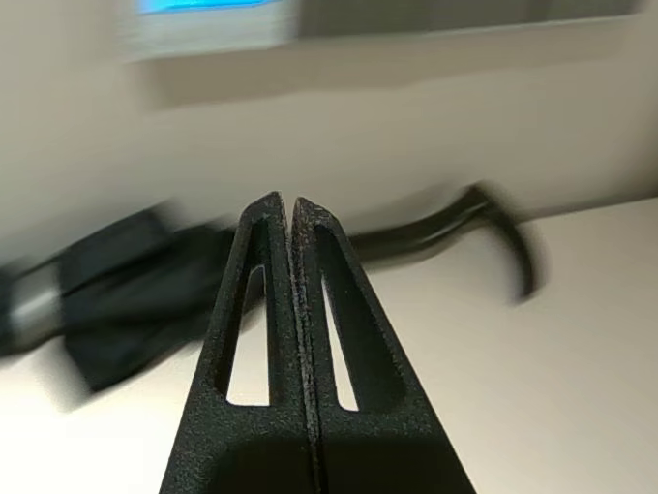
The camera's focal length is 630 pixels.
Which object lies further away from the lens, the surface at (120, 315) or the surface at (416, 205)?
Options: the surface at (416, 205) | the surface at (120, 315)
the surface at (416, 205)
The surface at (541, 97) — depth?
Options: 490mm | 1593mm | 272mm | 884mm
490mm
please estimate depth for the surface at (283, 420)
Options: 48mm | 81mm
81mm
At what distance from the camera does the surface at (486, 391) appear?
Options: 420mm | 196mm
420mm
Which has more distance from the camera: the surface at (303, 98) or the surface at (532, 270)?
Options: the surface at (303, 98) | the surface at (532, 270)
the surface at (532, 270)
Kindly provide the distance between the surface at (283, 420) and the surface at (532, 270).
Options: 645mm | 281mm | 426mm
426mm
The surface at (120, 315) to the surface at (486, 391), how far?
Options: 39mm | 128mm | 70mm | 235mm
235mm
